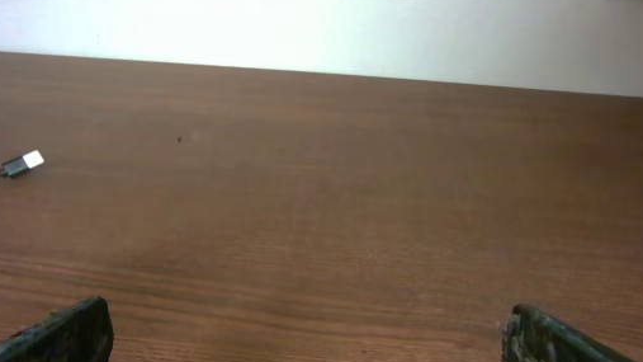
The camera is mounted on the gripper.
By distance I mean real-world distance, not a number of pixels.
As the crow flies, the spot at pixel <25, 200> to the spot at pixel <12, 323> is 13.0 cm.
Depth-wise, the spot at pixel <283, 128> exceeds the spot at pixel <398, 224> by 11.4 cm.
The picture puts the spot at pixel <211, 37> at a depth of 57.6 cm.
Out of the spot at pixel <12, 323> and the spot at pixel <556, 291>, the one further from the camera is the spot at pixel <556, 291>.
The spot at pixel <545, 123> is at a depth of 51.2 cm.
